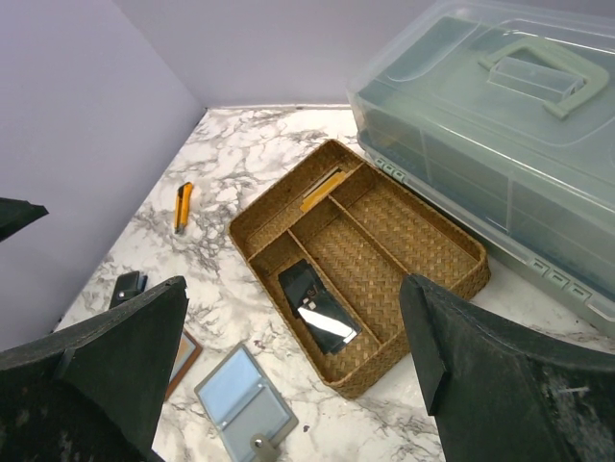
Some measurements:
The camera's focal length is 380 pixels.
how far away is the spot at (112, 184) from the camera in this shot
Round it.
92 centimeters
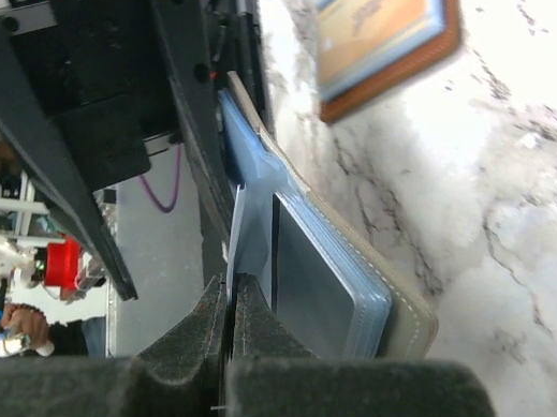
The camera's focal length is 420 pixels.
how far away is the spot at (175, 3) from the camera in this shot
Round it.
18 centimeters
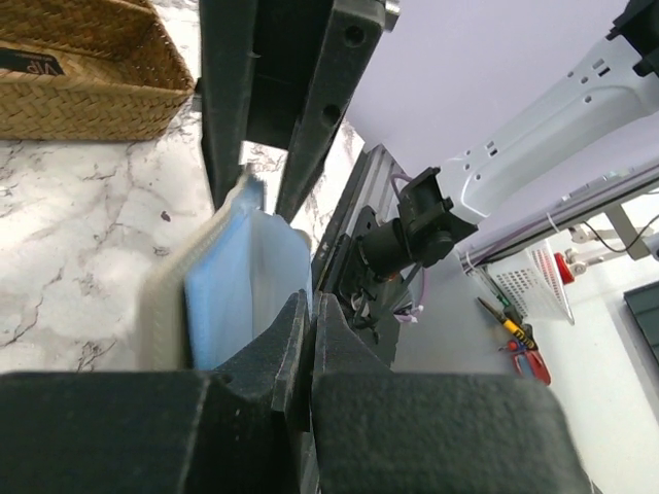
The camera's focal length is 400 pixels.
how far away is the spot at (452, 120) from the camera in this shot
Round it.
70 centimeters
